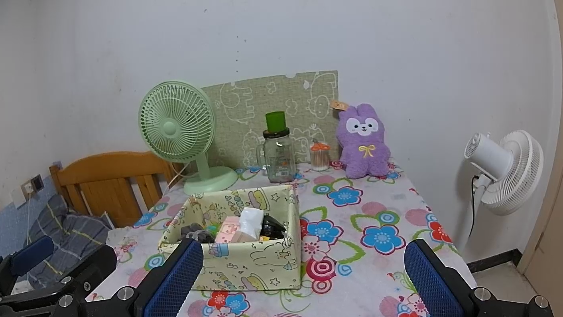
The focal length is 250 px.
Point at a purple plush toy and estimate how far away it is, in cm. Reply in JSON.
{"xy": [365, 154], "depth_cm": 61.9}
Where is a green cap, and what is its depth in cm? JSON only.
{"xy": [275, 119], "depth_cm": 60.9}
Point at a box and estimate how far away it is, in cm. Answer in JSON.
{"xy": [270, 264], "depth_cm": 29.9}
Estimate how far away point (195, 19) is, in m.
0.610
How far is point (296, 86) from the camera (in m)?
0.699
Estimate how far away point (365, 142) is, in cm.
62.6
